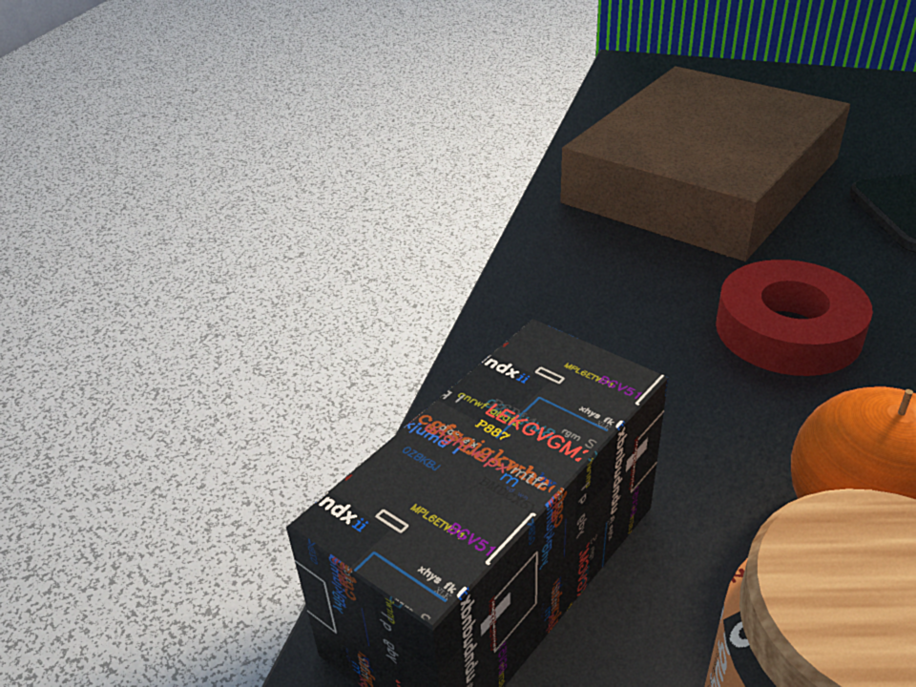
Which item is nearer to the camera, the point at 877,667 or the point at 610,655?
the point at 877,667

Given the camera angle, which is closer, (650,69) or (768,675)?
(768,675)

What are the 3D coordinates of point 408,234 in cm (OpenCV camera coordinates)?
(-10.0, -22.3, 181.0)

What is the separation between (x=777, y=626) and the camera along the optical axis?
190 millimetres

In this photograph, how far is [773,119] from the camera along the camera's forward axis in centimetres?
54.4

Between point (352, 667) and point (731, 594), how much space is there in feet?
0.450

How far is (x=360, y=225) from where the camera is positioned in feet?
6.055

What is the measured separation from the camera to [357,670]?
0.295 meters

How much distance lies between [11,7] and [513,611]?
3031 millimetres

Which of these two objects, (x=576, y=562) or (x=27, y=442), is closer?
(x=576, y=562)

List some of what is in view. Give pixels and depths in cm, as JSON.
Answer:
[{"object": "box", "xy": [482, 516], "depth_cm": 26.9}]

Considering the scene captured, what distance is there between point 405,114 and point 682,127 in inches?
71.03

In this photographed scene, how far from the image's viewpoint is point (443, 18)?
2.815m

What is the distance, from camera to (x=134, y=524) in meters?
1.242

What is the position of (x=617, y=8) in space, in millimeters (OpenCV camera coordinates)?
(138, -290, 768)

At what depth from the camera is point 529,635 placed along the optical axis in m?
0.301

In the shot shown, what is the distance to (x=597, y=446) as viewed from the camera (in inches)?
11.40

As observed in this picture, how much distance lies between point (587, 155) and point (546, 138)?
5.407 ft
